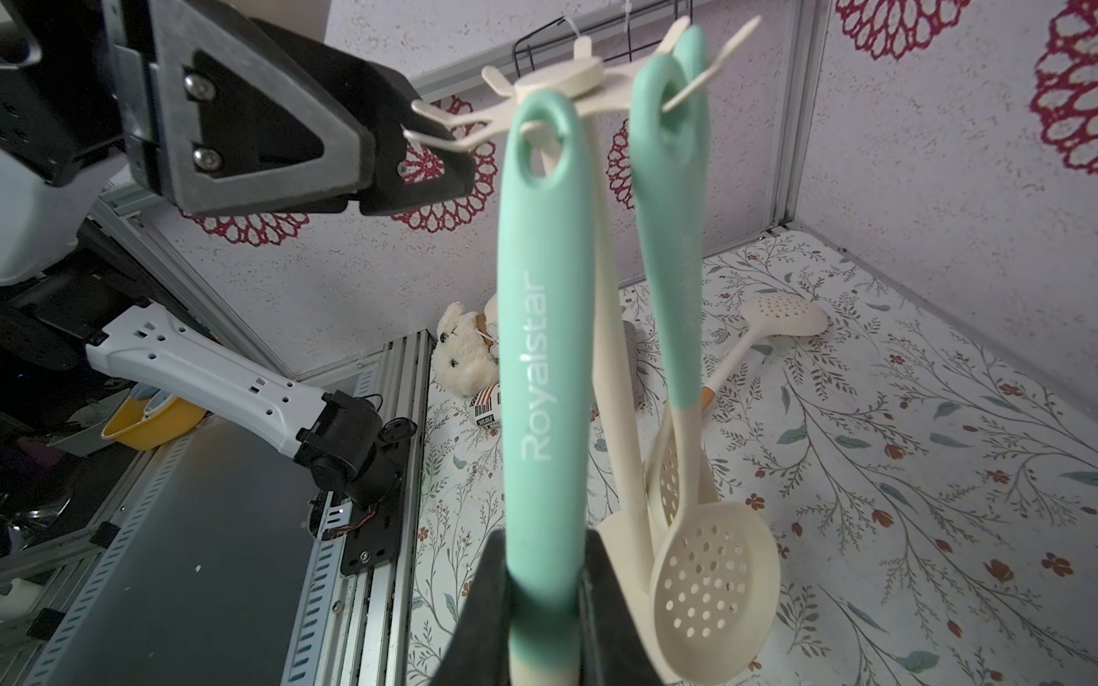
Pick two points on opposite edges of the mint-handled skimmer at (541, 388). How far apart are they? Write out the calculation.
Actual size: about 1.5 cm
Edges: (502, 388), (591, 389)
Size in pixels = sqrt((591 - 502)^2 + (389 - 388)^2) = 89 px
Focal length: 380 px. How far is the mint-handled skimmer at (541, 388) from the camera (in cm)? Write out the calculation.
Distance from the camera = focal length * actual size / size in pixels = 380 * 1.5 / 89 = 6.4 cm
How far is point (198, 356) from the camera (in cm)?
38.3
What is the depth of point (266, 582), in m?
0.484
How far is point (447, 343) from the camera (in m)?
0.578
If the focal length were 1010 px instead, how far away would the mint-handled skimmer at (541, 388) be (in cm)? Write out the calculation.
Distance from the camera = focal length * actual size / size in pixels = 1010 * 1.5 / 89 = 17.0 cm
